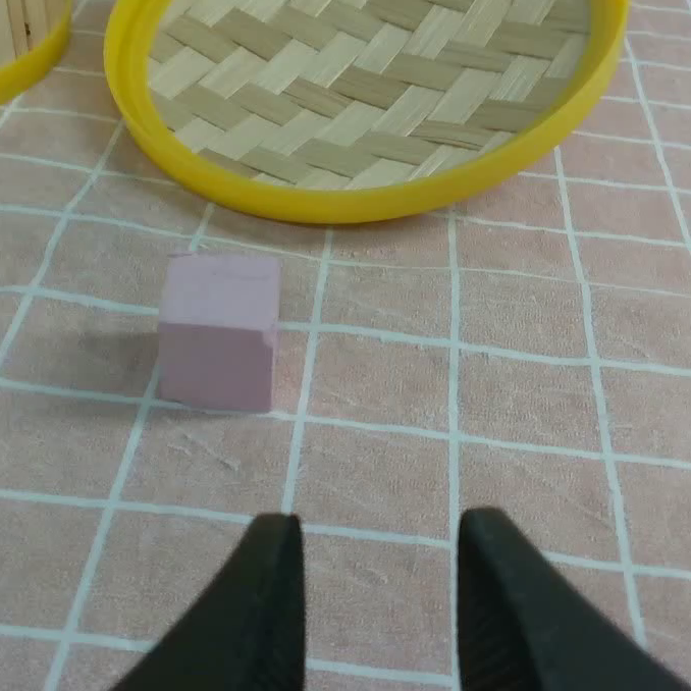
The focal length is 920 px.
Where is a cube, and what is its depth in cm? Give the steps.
Location: (218, 329)
Endpoints: (210, 408), (224, 253)
Apparent size = √((224 - 210)² + (408 - 253)²) = 156 px
True size ≈ 4.8 cm
Distance = focal length · true size / apparent size = 920 · 4.8 / 156 = 28.3 cm
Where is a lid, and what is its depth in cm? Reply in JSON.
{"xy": [362, 81], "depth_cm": 41.1}
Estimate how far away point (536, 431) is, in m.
0.288
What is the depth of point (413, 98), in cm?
39.9
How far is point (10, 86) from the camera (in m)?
0.405
